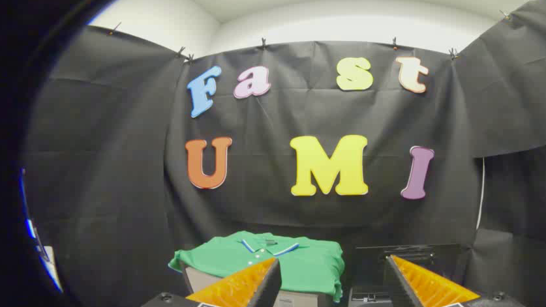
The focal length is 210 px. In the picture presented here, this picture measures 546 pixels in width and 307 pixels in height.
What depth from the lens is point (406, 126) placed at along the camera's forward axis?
827 millimetres

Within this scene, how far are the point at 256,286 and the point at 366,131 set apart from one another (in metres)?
0.906

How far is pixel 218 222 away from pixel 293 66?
3.254 ft

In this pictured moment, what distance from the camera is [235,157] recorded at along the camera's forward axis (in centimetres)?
104.0

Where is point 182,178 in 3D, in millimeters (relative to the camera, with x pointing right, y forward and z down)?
(-536, 1138, 140)

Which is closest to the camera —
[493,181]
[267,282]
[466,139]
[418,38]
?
[267,282]

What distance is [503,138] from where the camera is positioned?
439mm

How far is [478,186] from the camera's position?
60.5cm

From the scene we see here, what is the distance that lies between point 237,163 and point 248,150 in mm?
93

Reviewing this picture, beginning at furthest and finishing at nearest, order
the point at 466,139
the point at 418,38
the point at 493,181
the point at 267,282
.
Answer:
the point at 418,38
the point at 466,139
the point at 493,181
the point at 267,282

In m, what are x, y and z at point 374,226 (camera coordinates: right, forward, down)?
(0.457, 0.838, 0.390)

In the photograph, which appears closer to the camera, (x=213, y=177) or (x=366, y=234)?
(x=366, y=234)

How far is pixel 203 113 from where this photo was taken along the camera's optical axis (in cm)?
113.3

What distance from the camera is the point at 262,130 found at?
1001 millimetres

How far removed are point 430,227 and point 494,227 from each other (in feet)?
1.120

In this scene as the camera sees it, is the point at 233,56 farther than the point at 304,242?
Yes

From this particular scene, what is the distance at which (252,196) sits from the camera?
3.284 ft

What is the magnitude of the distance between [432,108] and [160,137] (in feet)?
4.966

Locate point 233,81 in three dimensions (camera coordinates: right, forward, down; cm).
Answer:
(-24.0, 108.5, -45.3)

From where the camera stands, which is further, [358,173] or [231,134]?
[231,134]

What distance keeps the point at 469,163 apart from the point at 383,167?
446mm

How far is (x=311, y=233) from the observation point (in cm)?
91.6

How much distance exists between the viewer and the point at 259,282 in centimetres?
10.3
